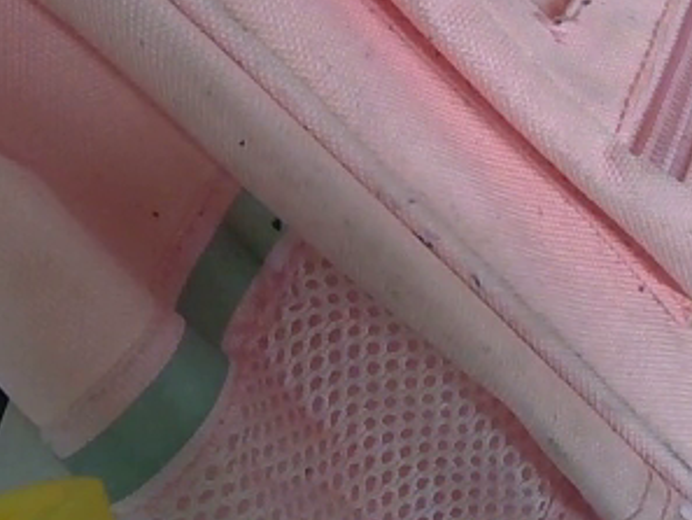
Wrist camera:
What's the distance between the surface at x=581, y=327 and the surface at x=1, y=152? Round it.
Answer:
0.08 metres
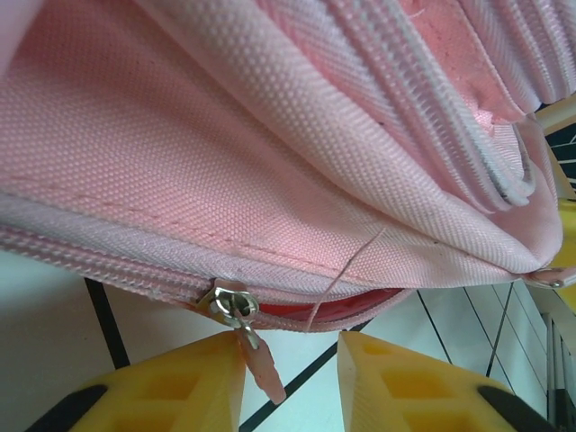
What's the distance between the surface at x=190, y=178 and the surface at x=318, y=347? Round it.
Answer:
0.11 metres
